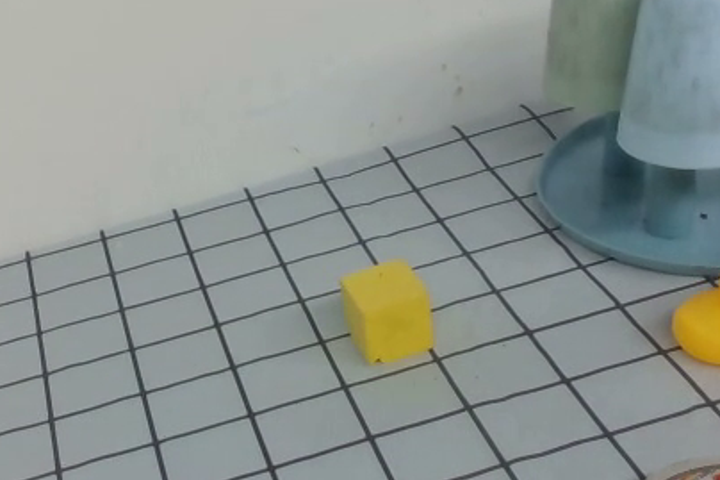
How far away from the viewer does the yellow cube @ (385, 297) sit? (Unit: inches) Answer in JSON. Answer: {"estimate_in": 21.0}
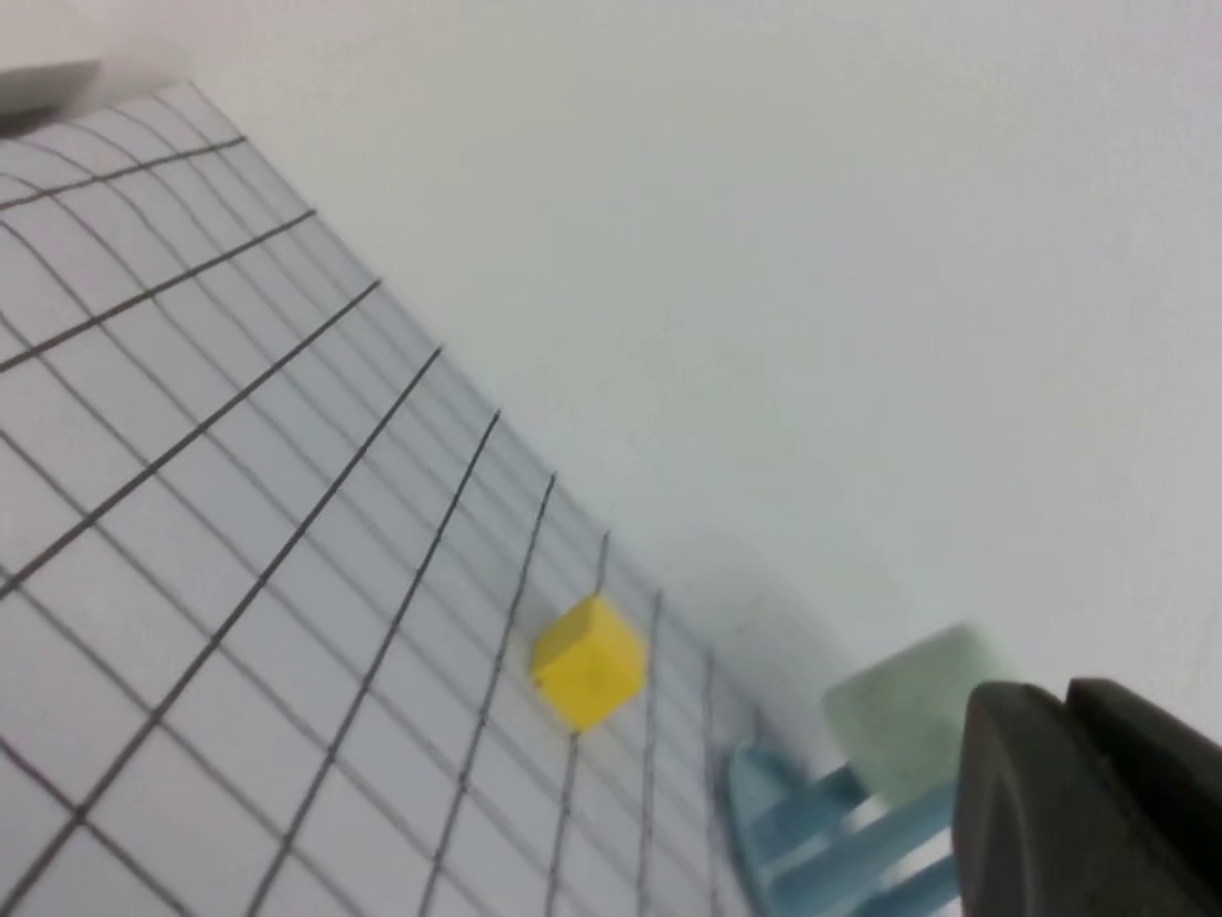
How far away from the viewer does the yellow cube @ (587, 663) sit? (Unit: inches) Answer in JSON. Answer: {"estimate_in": 19.0}
